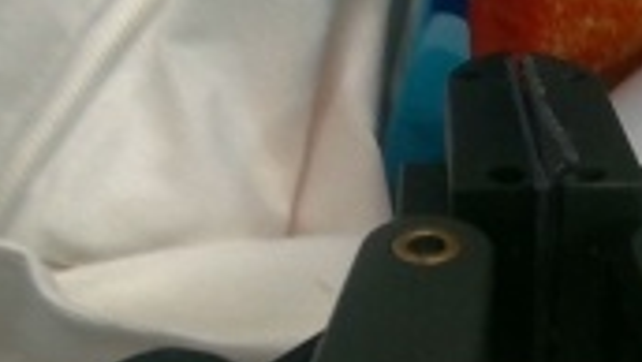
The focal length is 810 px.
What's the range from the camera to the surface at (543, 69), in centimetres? 11.4
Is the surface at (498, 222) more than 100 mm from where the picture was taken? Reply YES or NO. NO
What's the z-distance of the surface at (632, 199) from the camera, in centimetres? 8.1
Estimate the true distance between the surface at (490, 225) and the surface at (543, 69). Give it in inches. 1.5
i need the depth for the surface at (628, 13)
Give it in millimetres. 147
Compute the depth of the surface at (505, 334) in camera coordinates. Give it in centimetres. 8.7
